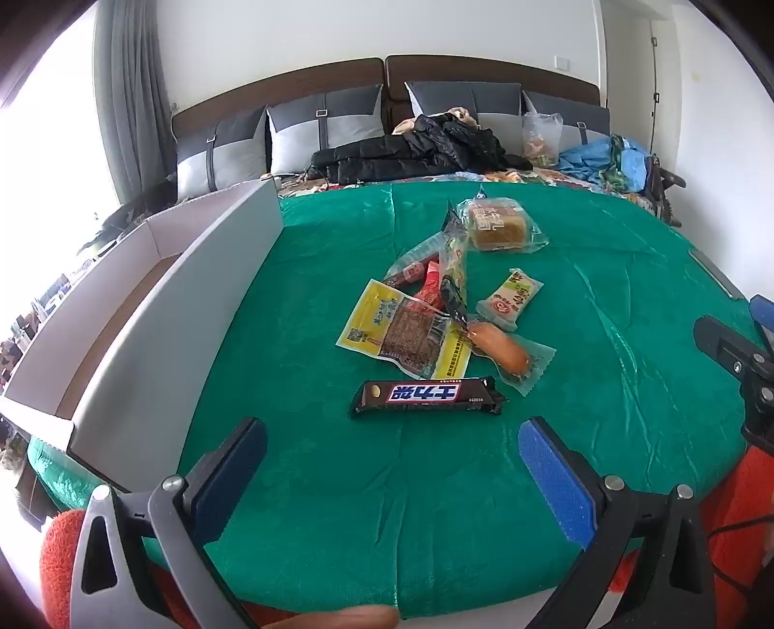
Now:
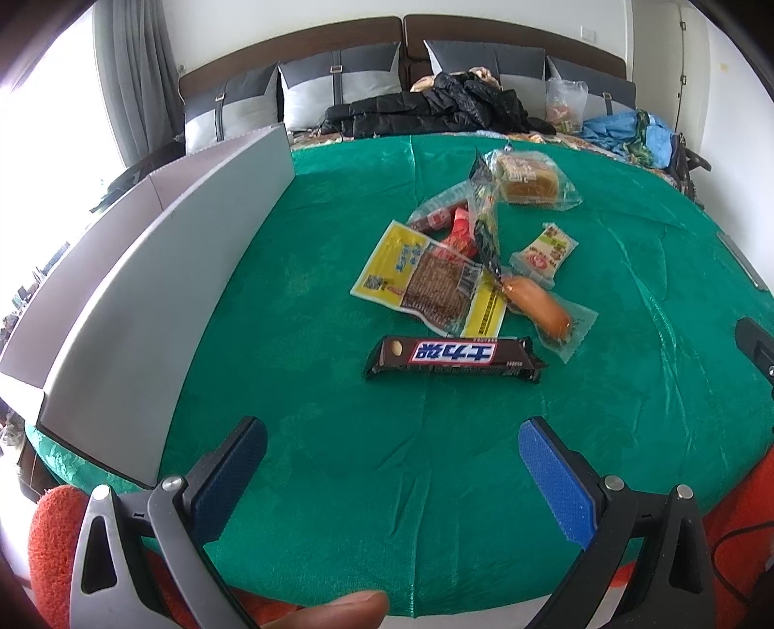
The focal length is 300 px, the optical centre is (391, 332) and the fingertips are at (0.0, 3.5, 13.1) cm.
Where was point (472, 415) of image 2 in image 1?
[442, 445]
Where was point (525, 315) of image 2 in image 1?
[488, 357]
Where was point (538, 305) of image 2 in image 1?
[499, 347]
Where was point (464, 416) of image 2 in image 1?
[435, 445]
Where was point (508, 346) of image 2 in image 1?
[472, 385]
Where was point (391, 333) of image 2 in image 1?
[371, 378]
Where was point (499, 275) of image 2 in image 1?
[466, 322]
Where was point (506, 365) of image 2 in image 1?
[469, 401]
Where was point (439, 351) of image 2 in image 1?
[411, 392]
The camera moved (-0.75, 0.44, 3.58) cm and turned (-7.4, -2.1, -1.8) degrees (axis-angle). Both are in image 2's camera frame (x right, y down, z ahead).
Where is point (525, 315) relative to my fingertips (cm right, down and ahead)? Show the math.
Same point in image 1: (488, 357)
Lens distortion: too large to triangulate
Depth ≈ 20.3 cm
Right of the camera ≈ 9.8 cm
Down from the camera ≈ -1.3 cm
From the fingertips = (right, down, depth) - fingertips = (9.8, -1.3, 20.3) - (0.0, 3.5, 13.1) = (9.8, -4.8, 7.2) cm
Between the fingers? no
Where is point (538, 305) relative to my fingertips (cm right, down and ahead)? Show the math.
Same point in image 1: (499, 347)
Lens distortion: too large to triangulate
Depth ≈ 19.3 cm
Right of the camera ≈ 10.4 cm
Down from the camera ≈ -1.9 cm
From the fingertips = (right, down, depth) - fingertips = (10.4, -1.9, 19.3) - (0.0, 3.5, 13.1) = (10.4, -5.4, 6.2) cm
Between the fingers? no
